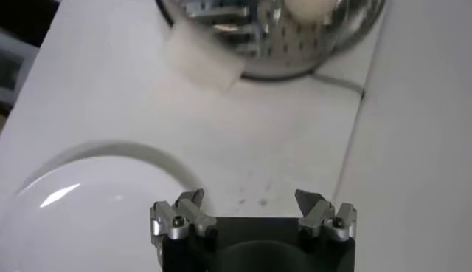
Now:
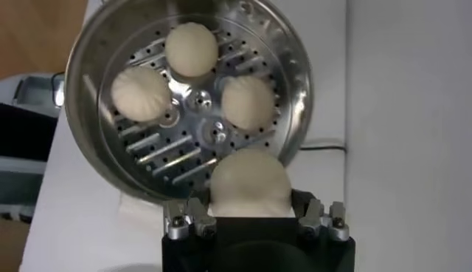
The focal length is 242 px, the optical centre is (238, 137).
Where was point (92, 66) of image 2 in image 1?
out of view
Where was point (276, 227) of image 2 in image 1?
on the gripper
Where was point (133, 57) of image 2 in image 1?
out of view
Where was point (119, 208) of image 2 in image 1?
[170, 42]
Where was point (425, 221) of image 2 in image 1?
[439, 149]
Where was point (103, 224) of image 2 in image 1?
[110, 96]
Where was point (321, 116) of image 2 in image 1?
[349, 56]
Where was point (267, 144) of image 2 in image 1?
[316, 43]
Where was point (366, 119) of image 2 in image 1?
[394, 66]
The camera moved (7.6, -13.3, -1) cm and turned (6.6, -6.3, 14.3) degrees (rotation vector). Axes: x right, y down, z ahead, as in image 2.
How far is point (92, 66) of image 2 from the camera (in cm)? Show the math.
Match in image 1: out of view, so can't triangulate
Estimated depth ≈ 31.9 cm
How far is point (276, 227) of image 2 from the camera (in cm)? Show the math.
Match in image 1: it moves with the camera, so can't triangulate
Estimated depth ≈ 15.5 cm
